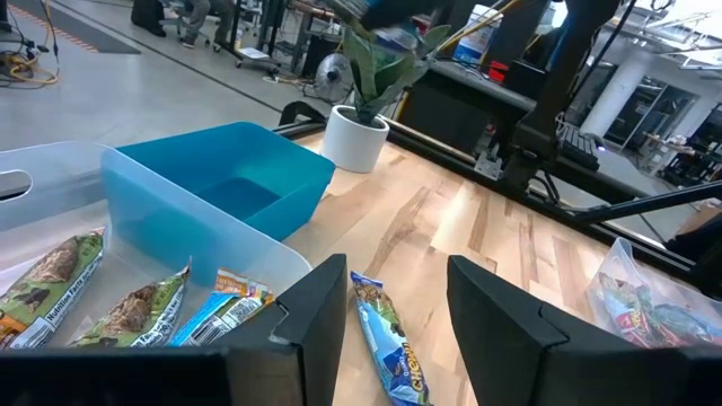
Let me know how far beyond the spot at pixel 414,331 the spot at pixel 556,65 sits along the viewing direction. Measure in centimeters. 26.3 cm
For the log: distance between the spot at pixel 547,299 and the spot at pixel 477,62, in centimeters? 111.9 cm
Give me the range from the camera to the spot at pixel 253,19. Measure in centimeters. 371.5 cm
Depth reading at the spot at pixel 633,91, in centimeters? 404.1 cm
Need the farther of the spot at pixel 29,181 and the spot at pixel 477,62 from the camera. the spot at pixel 477,62
Can you tell how far the spot at pixel 547,299 is from the camera, in centimeters? 45.2 cm
What distance is there between the spot at pixel 633,91 and the spot at pixel 29,181, in centimeters? 514.8 cm
